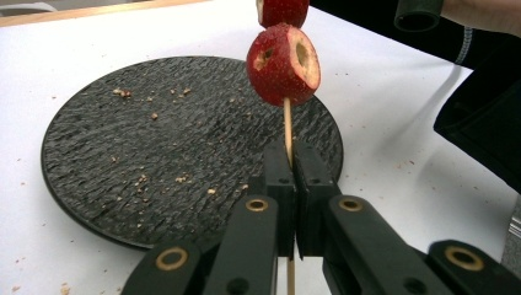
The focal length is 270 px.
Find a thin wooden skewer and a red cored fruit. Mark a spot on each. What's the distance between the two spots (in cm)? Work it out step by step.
Thin wooden skewer: pixel (288, 149), depth ≈ 10.0 cm
Red cored fruit: pixel (283, 66), depth ≈ 9.0 cm
Difference in the image plane ≈ 2.8 cm
Depth difference = 10.0 − 9.0 = 1.0 cm
Distance = √(difference in the image plane² + depth difference²) = √(2.8² + 1.0²) = 3.0 cm
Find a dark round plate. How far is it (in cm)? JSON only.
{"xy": [152, 153], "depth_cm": 18.9}
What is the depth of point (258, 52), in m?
0.095
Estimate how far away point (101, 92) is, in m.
0.215
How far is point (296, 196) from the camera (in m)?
0.083
